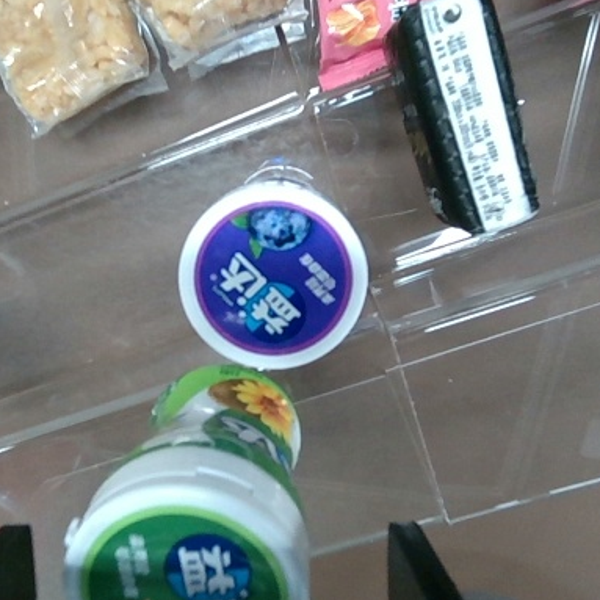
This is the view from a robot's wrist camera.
Starting from the middle of the photo, should the arm slide left or right to avoid the green gum?
right
To get the green gum out of the picture by the longest sideways route, do I slide it right or left?
right
